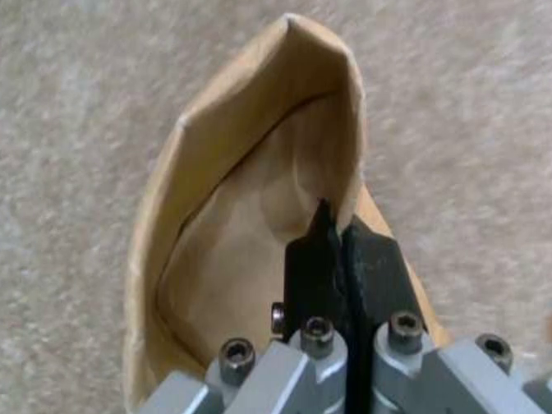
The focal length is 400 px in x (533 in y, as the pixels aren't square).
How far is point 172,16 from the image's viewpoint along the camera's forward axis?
0.629 feet

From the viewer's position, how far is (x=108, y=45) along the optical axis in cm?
18.3

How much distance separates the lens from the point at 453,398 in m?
0.074

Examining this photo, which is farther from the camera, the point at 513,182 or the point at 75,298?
the point at 513,182

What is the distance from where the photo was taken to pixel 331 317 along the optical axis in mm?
101

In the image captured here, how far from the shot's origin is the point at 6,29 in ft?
0.560

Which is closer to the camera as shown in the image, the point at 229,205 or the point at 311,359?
the point at 311,359

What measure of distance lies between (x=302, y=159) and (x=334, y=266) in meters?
0.052

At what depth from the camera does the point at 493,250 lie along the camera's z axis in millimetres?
253

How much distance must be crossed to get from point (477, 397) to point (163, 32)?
0.567 ft

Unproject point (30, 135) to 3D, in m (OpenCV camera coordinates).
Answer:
(-0.101, -0.022, 0.173)

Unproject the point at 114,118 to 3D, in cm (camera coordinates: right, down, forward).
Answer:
(-7.1, -2.9, 18.3)

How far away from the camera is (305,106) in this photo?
0.156 m

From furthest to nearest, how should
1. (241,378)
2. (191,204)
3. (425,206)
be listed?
(425,206)
(191,204)
(241,378)

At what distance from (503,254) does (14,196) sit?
0.893 feet

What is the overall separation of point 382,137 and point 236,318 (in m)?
0.118

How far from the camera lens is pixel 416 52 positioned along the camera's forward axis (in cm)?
23.5

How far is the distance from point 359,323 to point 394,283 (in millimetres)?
15

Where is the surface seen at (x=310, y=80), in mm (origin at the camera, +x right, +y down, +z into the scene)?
(12, -34, 146)

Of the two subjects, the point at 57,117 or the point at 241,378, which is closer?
the point at 241,378

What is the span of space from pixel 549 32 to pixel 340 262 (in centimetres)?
25.1

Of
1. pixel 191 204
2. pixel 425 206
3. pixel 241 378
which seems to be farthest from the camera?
pixel 425 206

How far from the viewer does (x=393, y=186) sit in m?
0.228
